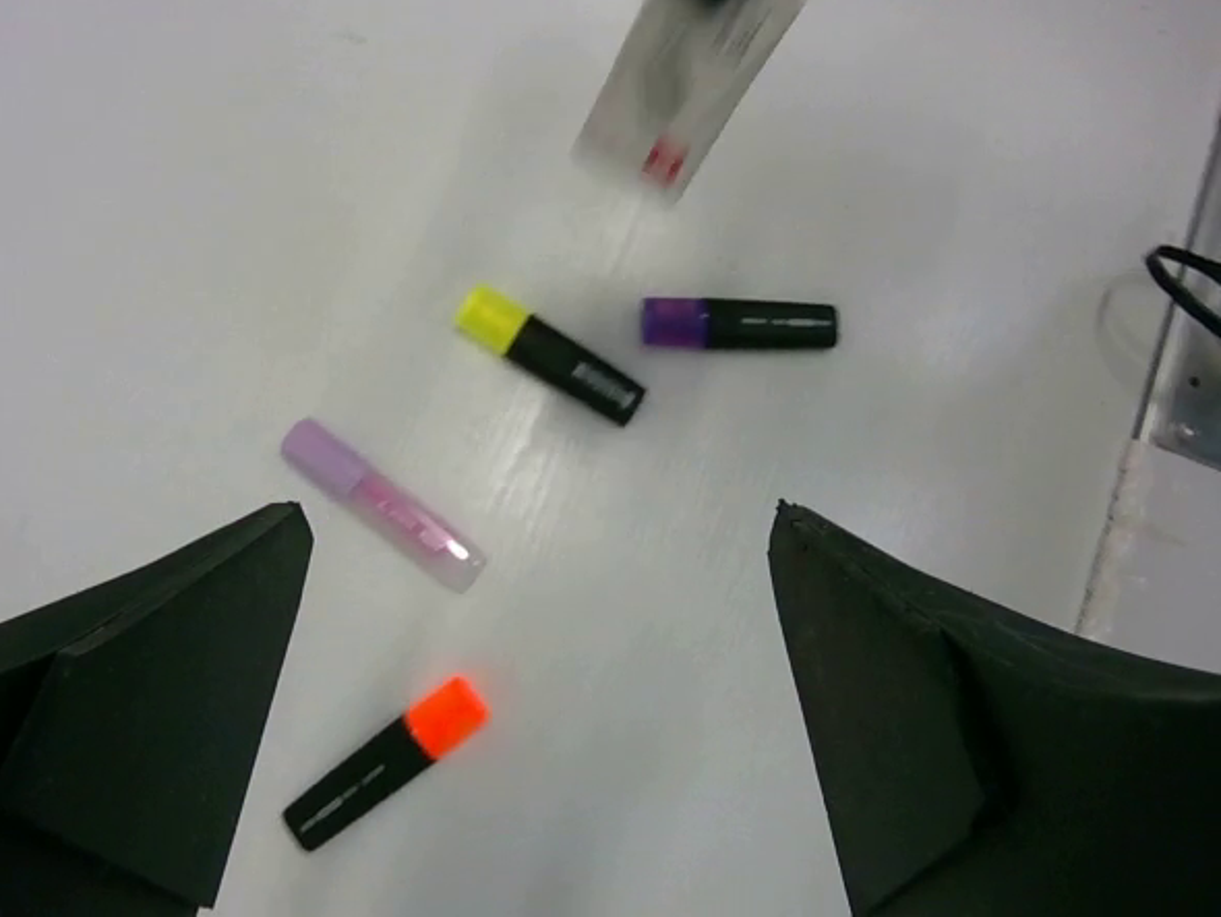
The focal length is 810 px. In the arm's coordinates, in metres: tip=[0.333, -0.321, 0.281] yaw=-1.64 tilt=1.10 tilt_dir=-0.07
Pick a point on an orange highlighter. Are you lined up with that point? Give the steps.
Orange highlighter: pixel (392, 760)
Going straight down, the gripper lands at: (550, 577)
Offset right in the picture ≈ -0.074 m
Offset up in the picture ≈ -0.084 m
Picture right, in the arm's axes = (cos(yaw), sin(yaw)) = (cos(-1.64), sin(-1.64)) = (-0.069, -0.998)
Picture up, in the arm's axes = (-sin(yaw), cos(yaw)) = (0.998, -0.069)
Move = offset right × picture right + offset up × picture up = -0.074 × (-0.069, -0.998) + (-0.084) × (0.998, -0.069) = (-0.079, 0.080) m
Goal = tip + move = (0.333, -0.321) + (-0.079, 0.080) = (0.254, -0.241) m
Distance to move = √((-0.079)² + 0.080²) = 0.112 m
Lined up (within 0.02 m)? 0.112 ≥ 0.02, so no
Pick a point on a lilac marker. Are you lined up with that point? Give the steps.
Lilac marker: pixel (381, 506)
Going straight down, the gripper lands at: (550, 577)
Offset right in the picture ≈ -0.084 m
Offset up in the picture ≈ 0.035 m
Picture right, in the arm's axes = (cos(yaw), sin(yaw)) = (cos(-1.64), sin(-1.64)) = (-0.069, -0.998)
Picture up, in the arm's axes = (-sin(yaw), cos(yaw)) = (0.998, -0.069)
Move = offset right × picture right + offset up × picture up = -0.084 × (-0.069, -0.998) + 0.035 × (0.998, -0.069) = (0.041, 0.081) m
Goal = tip + move = (0.333, -0.321) + (0.041, 0.081) = (0.374, -0.240) m
Distance to move = √(0.041² + 0.081²) = 0.091 m
Lined up (within 0.02 m)? 0.091 ≥ 0.02, so no
